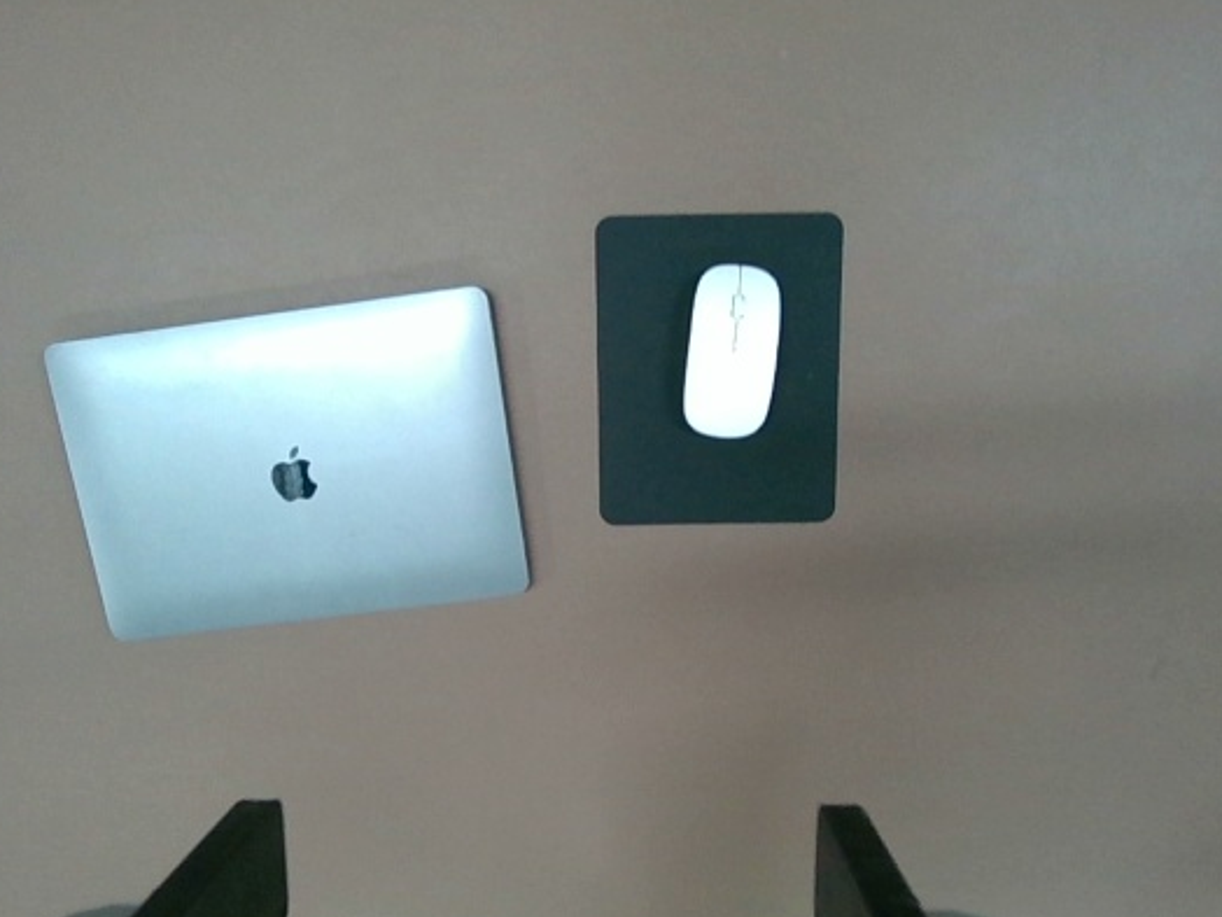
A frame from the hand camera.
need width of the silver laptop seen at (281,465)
0.210 metres
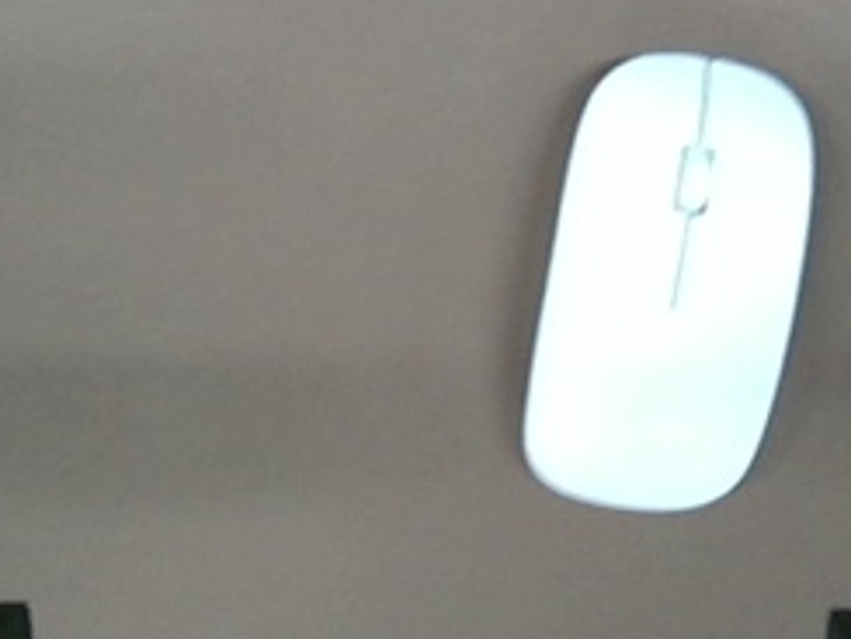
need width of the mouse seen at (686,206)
0.057 metres
